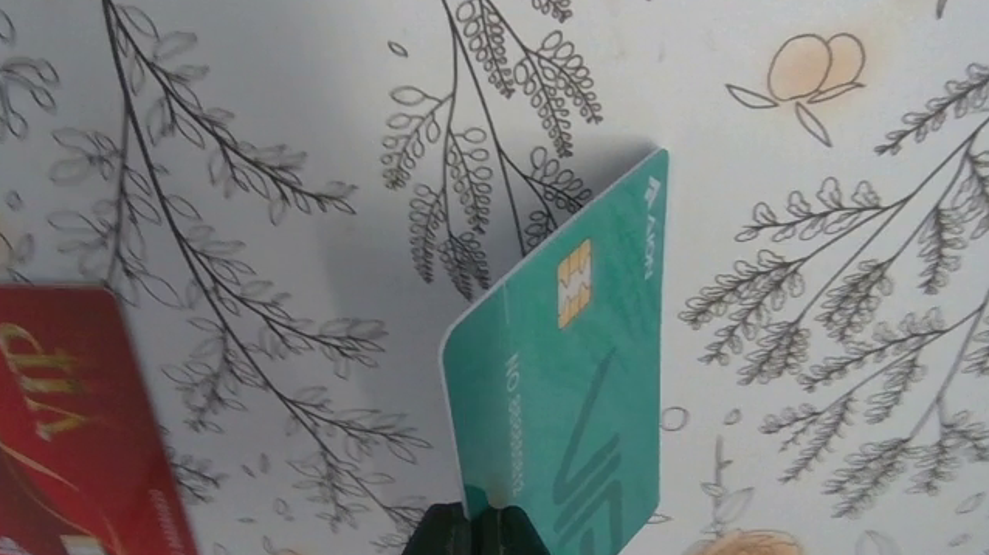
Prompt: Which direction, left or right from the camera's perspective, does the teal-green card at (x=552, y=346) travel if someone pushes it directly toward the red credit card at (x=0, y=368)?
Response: left

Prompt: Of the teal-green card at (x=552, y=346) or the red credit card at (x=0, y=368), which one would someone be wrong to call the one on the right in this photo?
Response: the red credit card

